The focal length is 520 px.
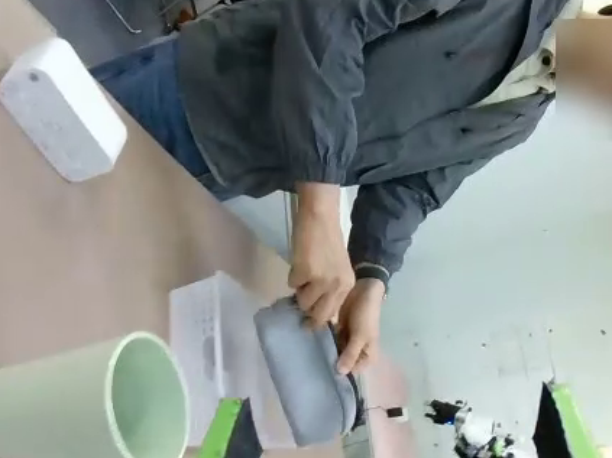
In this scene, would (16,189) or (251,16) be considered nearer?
(16,189)

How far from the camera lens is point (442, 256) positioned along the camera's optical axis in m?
3.63

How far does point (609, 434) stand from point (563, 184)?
1615mm

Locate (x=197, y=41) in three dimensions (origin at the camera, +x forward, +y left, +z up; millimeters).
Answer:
(750, 168, 283)

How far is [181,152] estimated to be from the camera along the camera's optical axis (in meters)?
0.82

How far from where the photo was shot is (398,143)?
827mm

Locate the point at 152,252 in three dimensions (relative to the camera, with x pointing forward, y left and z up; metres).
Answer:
(0.630, 0.190, -0.028)

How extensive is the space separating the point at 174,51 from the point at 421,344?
120.12 inches

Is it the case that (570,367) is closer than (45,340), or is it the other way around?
(45,340)

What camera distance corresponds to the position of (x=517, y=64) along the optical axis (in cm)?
73.6

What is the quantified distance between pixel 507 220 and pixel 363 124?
280.4 cm

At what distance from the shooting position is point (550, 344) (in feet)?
10.15

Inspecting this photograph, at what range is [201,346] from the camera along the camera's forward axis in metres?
0.59

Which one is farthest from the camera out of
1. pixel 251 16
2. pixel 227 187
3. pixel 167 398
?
pixel 227 187

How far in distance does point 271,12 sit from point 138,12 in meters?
1.81

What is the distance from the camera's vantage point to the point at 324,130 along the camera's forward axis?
1.984ft

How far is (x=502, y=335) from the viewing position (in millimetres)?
3259

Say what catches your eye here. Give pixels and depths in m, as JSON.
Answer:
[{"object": "cup", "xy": [75, 403], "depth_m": 0.268}]
